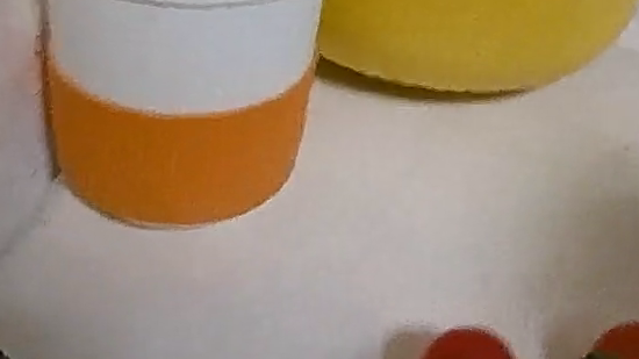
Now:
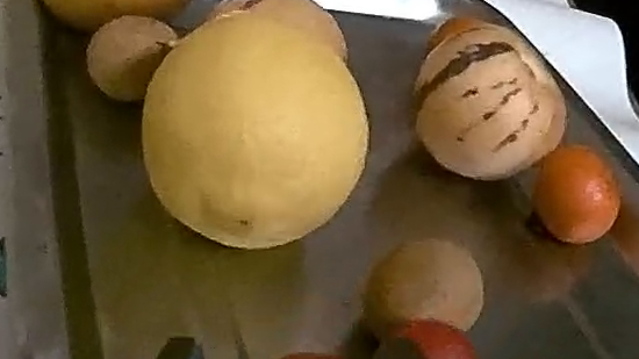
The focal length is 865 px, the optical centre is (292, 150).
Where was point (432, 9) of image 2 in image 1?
out of view
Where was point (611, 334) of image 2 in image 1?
out of view
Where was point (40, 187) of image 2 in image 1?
out of view
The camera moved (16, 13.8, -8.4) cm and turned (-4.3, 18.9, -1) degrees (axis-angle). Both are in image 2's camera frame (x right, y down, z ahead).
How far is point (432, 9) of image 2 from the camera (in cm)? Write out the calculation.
Same point in image 1: out of view, so can't triangulate
Depth by eye ≈ 36.0 cm
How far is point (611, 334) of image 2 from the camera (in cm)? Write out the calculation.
Same point in image 1: out of view, so can't triangulate
Depth by eye ≈ 22.9 cm
